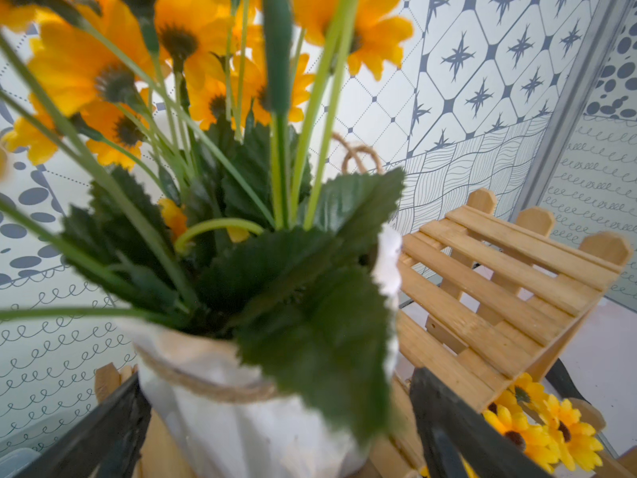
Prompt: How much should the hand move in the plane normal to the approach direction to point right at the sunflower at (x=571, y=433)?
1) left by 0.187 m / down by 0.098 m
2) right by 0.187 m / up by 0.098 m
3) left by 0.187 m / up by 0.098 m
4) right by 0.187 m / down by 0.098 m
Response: 4

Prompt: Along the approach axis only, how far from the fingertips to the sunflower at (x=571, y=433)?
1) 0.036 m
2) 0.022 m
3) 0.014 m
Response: 1

